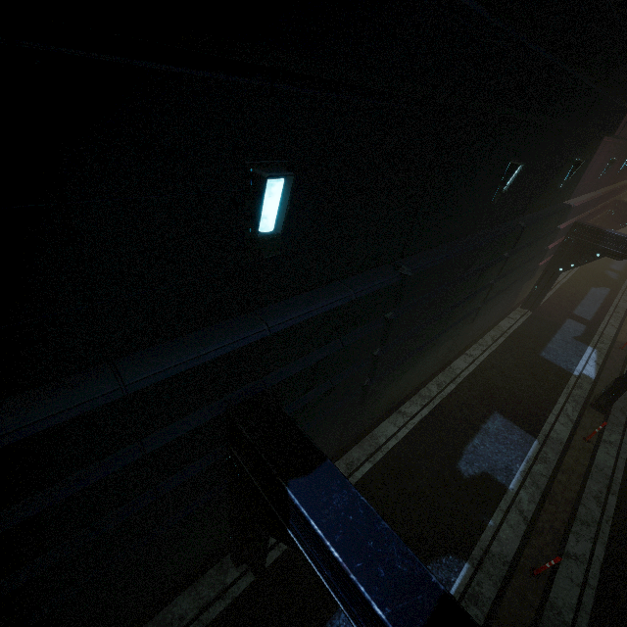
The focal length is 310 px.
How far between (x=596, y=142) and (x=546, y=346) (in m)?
8.55

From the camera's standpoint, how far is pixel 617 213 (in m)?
22.0

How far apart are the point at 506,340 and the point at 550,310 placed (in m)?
5.51

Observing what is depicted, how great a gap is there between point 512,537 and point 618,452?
19.0 feet

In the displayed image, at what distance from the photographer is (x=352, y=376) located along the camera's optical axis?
19.6 ft

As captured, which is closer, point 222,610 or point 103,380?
point 103,380

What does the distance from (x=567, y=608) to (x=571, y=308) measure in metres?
16.4

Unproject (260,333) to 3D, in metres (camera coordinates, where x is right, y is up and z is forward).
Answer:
(-0.60, -0.23, 3.53)

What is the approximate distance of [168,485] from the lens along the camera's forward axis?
3867 mm

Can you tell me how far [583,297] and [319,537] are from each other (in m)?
24.1

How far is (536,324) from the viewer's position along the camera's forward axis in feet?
53.1

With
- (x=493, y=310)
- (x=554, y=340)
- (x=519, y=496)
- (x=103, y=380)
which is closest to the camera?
(x=103, y=380)

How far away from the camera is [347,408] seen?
673 centimetres

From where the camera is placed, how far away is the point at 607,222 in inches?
886

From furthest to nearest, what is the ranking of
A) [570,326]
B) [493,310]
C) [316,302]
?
[570,326] → [493,310] → [316,302]

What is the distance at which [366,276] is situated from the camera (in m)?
4.90

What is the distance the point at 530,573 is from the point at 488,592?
4.00 ft

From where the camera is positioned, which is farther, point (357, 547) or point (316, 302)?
point (316, 302)

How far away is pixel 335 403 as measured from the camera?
6117 millimetres

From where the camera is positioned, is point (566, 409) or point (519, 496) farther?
point (566, 409)

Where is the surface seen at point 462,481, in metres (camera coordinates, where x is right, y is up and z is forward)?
(4.15, -4.66, 8.70)

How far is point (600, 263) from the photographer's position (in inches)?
1009

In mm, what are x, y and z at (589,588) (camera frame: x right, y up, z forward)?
(6227, -6204, 7078)
